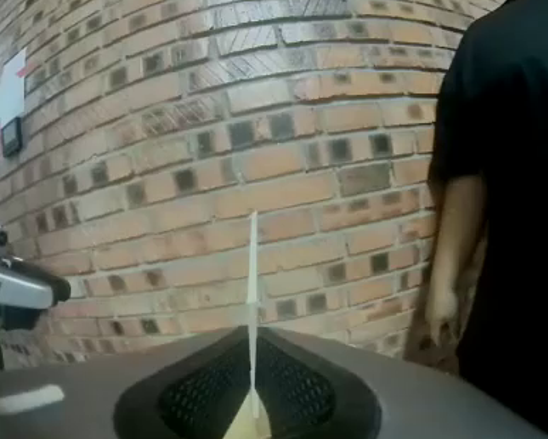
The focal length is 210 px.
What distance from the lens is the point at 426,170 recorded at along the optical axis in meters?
0.410

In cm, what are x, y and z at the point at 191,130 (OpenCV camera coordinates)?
(-14.9, -16.5, 36.2)

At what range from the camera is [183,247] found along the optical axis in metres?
0.400

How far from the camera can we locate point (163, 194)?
37.8 centimetres

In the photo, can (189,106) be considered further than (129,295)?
No

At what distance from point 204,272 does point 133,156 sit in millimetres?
273

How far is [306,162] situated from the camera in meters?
0.390

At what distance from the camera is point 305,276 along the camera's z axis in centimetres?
43.0

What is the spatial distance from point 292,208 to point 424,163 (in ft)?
0.996

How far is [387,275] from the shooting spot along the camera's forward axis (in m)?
0.445

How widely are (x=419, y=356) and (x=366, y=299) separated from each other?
320 millimetres

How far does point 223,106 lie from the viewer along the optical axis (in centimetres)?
35.9

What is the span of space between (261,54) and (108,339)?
29.90 inches

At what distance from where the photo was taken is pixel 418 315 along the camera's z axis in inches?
18.72

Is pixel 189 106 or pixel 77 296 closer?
pixel 189 106

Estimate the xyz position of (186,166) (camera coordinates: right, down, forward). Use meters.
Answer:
(-0.163, -0.100, 0.373)

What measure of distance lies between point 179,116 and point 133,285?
0.370 meters

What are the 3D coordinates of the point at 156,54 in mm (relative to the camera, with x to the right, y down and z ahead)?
(-225, -330, 326)

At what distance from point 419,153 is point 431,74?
0.627 feet

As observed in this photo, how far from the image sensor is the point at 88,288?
400 mm
